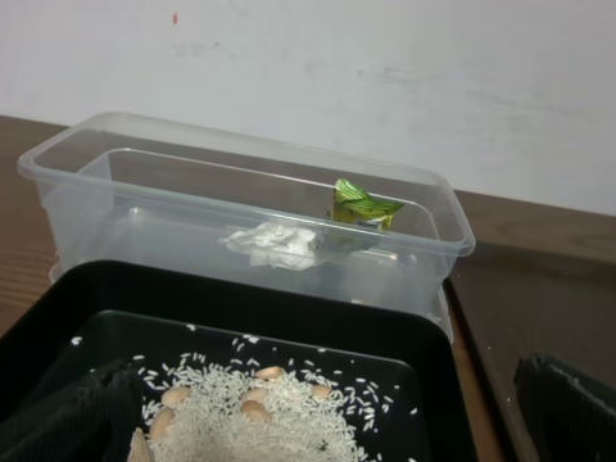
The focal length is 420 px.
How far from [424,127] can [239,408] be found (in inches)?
18.08

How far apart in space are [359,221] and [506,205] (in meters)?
0.420

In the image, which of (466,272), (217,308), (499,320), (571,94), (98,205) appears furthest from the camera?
(571,94)

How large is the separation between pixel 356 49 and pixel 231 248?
0.363 metres

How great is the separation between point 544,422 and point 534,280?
407 millimetres

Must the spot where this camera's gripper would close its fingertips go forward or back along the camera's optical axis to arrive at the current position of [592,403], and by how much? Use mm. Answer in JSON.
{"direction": "back", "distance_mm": 26}

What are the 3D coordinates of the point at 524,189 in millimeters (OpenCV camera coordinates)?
(330, -64, 621)

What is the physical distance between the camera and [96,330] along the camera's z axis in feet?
0.990

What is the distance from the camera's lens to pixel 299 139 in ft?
1.961

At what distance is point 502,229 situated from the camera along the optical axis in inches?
21.13

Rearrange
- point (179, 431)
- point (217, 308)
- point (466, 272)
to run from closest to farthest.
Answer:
point (179, 431) < point (217, 308) < point (466, 272)

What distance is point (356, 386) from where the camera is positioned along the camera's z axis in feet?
0.954

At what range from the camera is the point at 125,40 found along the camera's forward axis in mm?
544

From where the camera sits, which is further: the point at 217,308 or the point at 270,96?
the point at 270,96

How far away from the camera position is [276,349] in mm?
309

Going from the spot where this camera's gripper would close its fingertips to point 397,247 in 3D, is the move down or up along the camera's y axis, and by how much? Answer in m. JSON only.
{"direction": "up", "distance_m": 0.023}

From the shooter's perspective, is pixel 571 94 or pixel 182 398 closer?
pixel 182 398

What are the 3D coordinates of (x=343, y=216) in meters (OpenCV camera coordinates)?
(0.024, -0.010, 0.277)

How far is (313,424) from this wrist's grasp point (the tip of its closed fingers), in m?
0.187

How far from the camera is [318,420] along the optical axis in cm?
26.3

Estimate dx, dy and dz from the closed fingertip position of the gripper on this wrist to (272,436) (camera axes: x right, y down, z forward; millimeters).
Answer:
(-24, 89, 153)

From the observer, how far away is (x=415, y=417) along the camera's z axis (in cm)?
27.7

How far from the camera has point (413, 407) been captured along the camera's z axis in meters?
0.283

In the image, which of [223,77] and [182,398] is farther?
[223,77]

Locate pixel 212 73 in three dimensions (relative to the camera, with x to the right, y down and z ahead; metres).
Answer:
(-0.127, -0.209, 0.559)

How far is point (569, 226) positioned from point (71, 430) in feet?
2.139

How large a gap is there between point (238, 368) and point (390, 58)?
17.11 inches
